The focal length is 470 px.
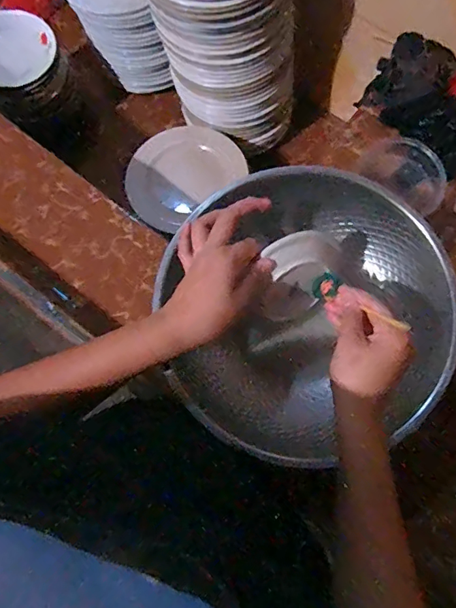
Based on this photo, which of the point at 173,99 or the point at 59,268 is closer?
the point at 59,268

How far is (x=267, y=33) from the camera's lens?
0.639m

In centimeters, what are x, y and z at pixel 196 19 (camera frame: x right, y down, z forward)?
(-3.9, -36.3, 59.9)

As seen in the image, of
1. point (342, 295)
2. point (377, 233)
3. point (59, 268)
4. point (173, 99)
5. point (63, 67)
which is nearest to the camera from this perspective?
point (342, 295)

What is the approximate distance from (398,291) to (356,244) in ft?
0.245

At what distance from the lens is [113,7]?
80.8 centimetres

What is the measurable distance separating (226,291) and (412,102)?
1.288ft

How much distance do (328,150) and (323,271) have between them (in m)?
0.217

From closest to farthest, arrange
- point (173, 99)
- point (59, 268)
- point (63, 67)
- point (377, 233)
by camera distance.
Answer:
point (377, 233) → point (59, 268) → point (63, 67) → point (173, 99)

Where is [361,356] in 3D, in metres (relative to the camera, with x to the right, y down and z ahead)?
(0.121, 0.047, 0.412)

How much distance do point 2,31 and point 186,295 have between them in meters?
0.676

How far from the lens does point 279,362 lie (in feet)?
1.854

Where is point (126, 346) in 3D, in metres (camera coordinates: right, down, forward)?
(-0.090, 0.038, 0.423)

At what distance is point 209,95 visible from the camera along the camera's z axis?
30.28 inches

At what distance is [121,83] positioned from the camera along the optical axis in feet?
3.008

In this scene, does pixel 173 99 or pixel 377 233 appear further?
pixel 173 99

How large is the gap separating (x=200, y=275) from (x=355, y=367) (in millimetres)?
165

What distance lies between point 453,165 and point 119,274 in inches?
18.11

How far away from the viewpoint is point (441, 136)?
1.975 ft

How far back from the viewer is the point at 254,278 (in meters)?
0.450

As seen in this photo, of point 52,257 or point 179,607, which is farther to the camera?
point 52,257

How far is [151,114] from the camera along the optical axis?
0.961m

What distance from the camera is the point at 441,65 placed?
0.592 meters
